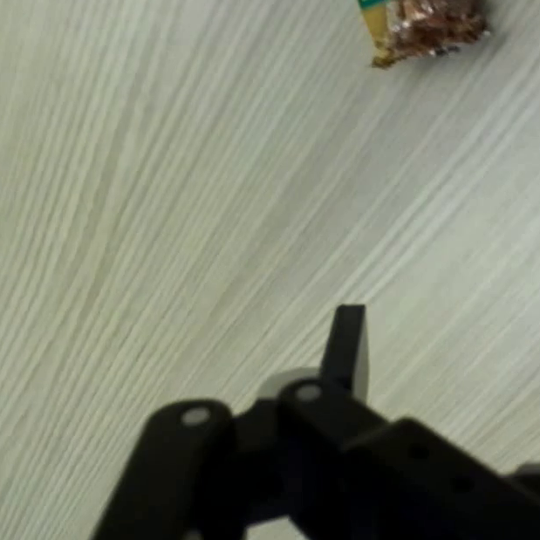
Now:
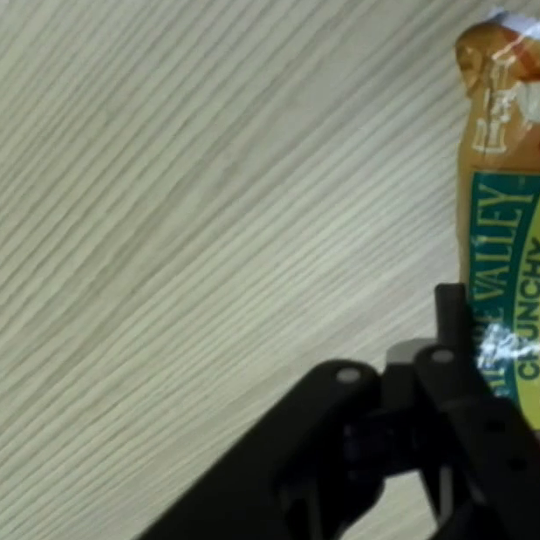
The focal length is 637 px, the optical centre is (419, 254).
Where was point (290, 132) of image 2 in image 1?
[180, 66]
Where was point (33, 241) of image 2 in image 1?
[39, 199]
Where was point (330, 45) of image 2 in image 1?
out of view
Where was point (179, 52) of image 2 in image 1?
[87, 20]
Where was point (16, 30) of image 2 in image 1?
out of view
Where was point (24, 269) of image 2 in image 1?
[41, 223]
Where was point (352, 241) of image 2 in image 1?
[254, 150]
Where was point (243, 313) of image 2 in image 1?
[195, 231]
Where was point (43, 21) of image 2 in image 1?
out of view
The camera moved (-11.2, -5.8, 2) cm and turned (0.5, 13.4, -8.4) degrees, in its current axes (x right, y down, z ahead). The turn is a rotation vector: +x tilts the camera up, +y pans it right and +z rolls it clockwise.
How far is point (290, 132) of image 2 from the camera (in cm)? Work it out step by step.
Match in image 1: (180, 66)
Lens distortion: small
Without the rotation = (180, 66) rotated by (-0.5, -13.4, 8.4) degrees = (27, 1)
Disparity in x = 27 − 290 = -263 px
Pixels from centre = 27 − 419 = -392 px
Depth = (focal length × move right − pixels from centre × move ahead) ÷ disparity = (637 × (-11.2) − (-392) × 2) ÷ (-263) = (-7134.4 − (-784)) ÷ (-263) = -6350.4 ÷ (-263) = 24.1 cm
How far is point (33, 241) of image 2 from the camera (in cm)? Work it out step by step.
Match in image 1: (39, 199)
Lens distortion: small
Without the rotation = (39, 199) rotated by (-0.5, -13.4, 8.4) degrees = (-184, 117)
Disparity in x = -184 − 33 = -217 px
Pixels from centre = -184 − 419 = -603 px
Depth = (focal length × move right − pixels from centre × move ahead) ÷ disparity = (637 × (-11.2) − (-603) × 2) ÷ (-217) = (-7134.4 − (-1206)) ÷ (-217) = -5928.4 ÷ (-217) = 27.3 cm
